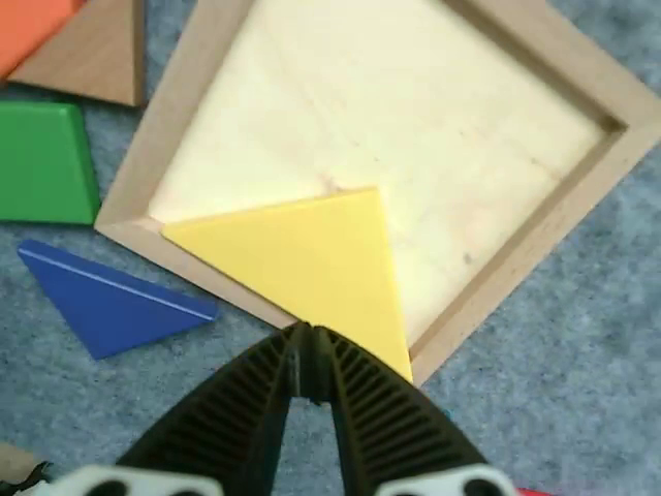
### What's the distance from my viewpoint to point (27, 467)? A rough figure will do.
195 millimeters

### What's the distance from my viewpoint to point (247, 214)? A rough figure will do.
139 millimeters

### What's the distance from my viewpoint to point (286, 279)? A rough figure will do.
147 millimeters

